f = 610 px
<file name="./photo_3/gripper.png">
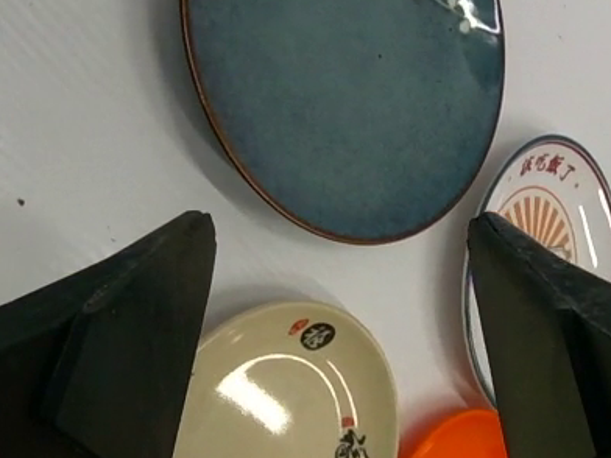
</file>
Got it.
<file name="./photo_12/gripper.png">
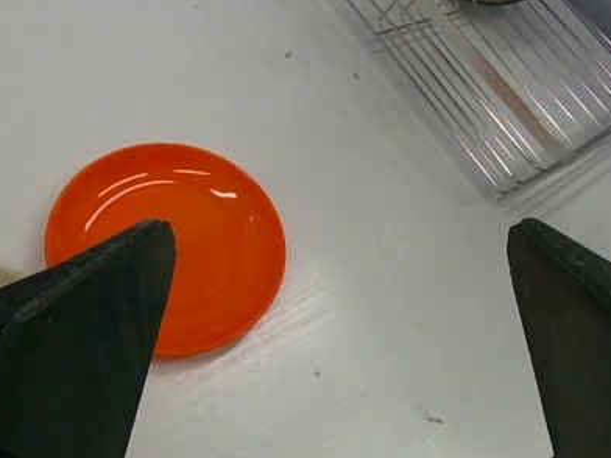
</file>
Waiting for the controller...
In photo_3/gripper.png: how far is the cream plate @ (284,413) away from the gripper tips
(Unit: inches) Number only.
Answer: 6.9
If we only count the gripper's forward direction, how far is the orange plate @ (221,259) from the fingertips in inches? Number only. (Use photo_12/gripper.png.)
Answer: 4.8
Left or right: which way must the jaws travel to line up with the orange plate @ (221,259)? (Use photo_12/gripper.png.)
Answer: left
